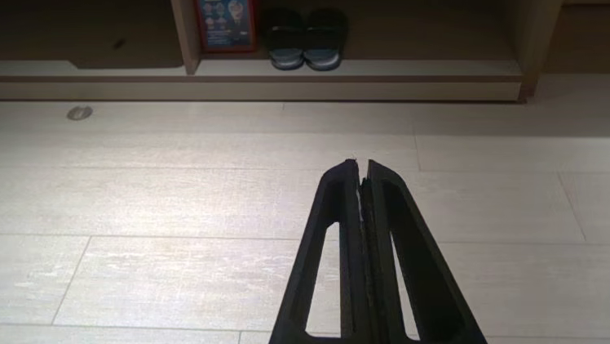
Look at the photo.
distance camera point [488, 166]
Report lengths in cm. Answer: 112.7 cm
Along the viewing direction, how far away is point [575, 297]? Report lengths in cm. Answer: 87.1 cm
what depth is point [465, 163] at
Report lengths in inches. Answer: 44.7 in
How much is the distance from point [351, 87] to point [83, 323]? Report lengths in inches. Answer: 30.7 in
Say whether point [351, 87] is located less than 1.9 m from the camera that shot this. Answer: Yep
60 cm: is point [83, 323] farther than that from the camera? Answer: Yep
